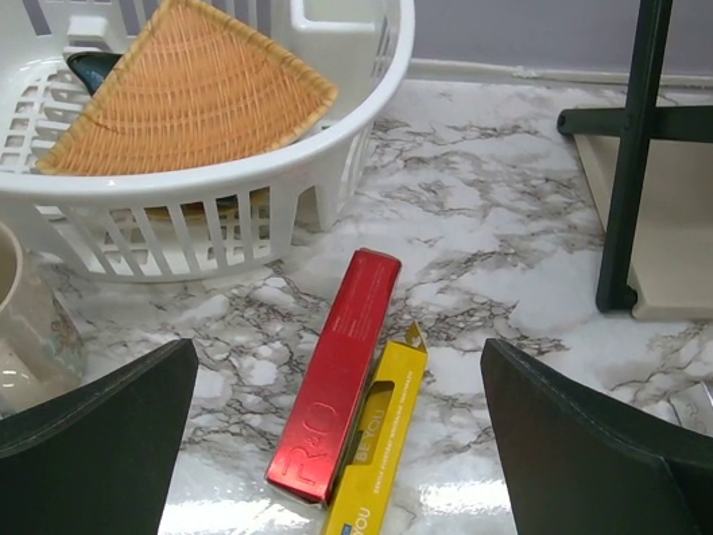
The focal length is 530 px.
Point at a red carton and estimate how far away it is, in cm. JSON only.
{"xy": [305, 466], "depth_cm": 33.8}
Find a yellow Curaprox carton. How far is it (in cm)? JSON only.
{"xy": [349, 531], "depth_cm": 33.0}
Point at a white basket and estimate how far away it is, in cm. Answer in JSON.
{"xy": [341, 10], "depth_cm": 49.4}
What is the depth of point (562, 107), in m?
0.597
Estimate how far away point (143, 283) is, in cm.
44.1
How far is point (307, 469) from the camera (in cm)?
33.7
